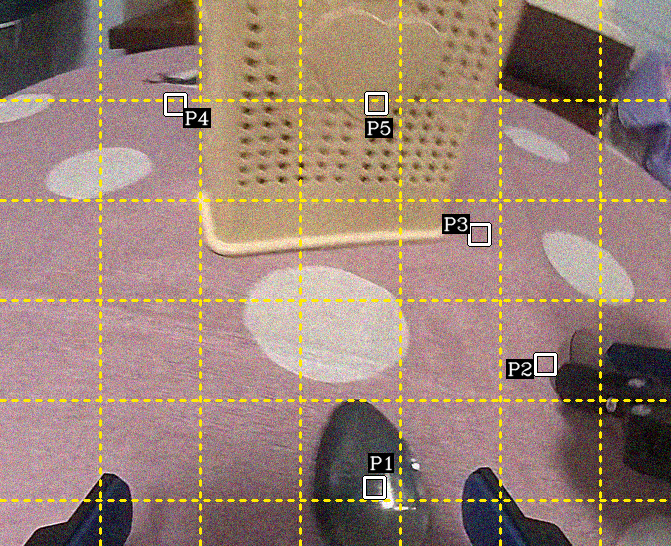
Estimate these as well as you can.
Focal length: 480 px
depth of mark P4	14.5 in
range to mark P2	8.0 in
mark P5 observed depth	7.6 in
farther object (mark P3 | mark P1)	mark P3
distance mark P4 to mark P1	13.6 in
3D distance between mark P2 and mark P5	5.4 in
